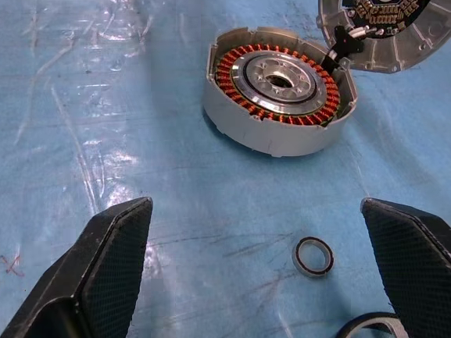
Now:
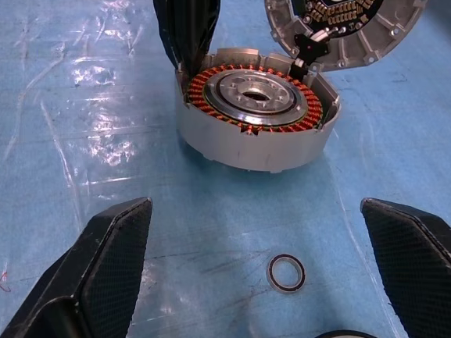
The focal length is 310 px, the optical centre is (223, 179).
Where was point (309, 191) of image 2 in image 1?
[331, 175]
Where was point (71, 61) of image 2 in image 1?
[81, 48]
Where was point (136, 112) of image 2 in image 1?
[149, 97]
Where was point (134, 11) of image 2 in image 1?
[142, 2]
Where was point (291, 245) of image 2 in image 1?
[316, 228]
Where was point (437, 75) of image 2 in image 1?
[450, 63]
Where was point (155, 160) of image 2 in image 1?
[170, 144]
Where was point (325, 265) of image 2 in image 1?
[353, 249]
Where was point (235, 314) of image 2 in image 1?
[262, 299]
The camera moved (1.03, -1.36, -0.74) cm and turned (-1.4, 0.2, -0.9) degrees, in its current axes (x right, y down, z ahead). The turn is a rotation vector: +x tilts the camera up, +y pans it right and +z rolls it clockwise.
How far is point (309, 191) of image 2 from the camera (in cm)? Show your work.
Match in image 1: (331, 175)
Lens distortion: small
Corrected for the turn = (331, 175) rotated by (1.4, -0.2, 0.9) degrees = (330, 169)
Disparity in y = 169 − 191 = -22 px
Pixels from centre = 169 − 179 = -10 px
Depth = (focal length × move down − pixels from centre × move ahead) / disparity = (310 × (-1.36) − (-10) × (-0.74)) / (-22) = (-421.6 − 7.4) / (-22) = -429 / (-22) = 19.5 cm
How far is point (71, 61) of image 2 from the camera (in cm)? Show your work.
Match in image 1: (81, 48)
Lens distortion: small
Corrected for the turn = (81, 48) rotated by (1.4, -0.2, 0.9) degrees = (80, 36)
Disparity in y = 36 − 61 = -25 px
Pixels from centre = 36 − 179 = -143 px
Depth = (focal length × move down − pixels from centre × move ahead) / disparity = (310 × (-1.36) − (-143) × (-0.74)) / (-25) = (-421.6 − 105.82) / (-25) = -527.42 / (-25) = 21.1 cm
